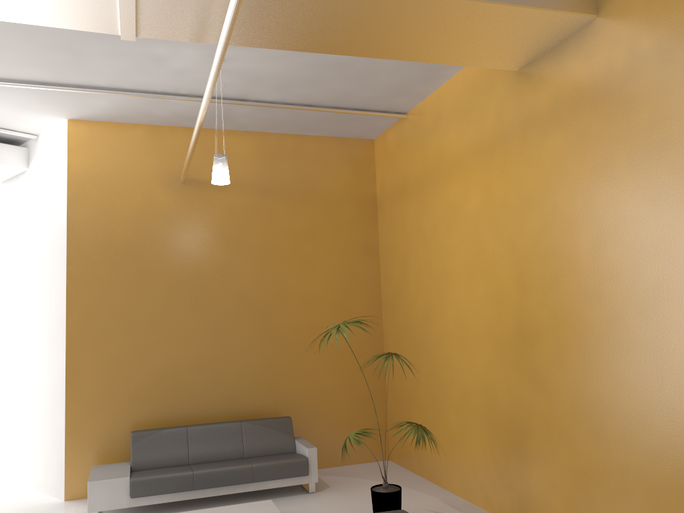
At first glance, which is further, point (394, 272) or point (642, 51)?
point (394, 272)

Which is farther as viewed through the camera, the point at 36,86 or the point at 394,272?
the point at 394,272

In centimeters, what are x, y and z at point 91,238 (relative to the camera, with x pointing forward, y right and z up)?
(717, -303, 21)

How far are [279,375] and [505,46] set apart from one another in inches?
192

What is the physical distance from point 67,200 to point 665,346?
6.45 meters

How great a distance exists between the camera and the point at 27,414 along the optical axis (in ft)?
24.8

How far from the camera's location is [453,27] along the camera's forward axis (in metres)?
4.42

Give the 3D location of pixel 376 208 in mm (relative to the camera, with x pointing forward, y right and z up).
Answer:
(8442, 490, 690)

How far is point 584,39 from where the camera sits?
4.53 m

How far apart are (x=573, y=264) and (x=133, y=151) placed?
5.42 m

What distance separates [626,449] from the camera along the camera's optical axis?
13.6 ft

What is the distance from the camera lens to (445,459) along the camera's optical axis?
6600mm

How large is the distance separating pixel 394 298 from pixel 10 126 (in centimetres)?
534

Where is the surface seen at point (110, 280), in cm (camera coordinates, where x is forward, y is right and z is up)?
(718, -281, -29)

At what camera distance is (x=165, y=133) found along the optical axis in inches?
299

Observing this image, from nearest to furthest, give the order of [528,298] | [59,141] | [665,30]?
[665,30] → [528,298] → [59,141]

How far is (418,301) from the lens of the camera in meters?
7.23

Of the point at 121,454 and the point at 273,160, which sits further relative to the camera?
the point at 273,160

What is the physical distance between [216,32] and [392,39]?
132cm

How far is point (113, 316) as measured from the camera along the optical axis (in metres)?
7.15

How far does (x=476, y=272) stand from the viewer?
5.99 metres

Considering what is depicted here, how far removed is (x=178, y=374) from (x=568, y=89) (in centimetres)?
540

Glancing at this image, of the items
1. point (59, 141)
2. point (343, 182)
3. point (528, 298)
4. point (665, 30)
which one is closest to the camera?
point (665, 30)
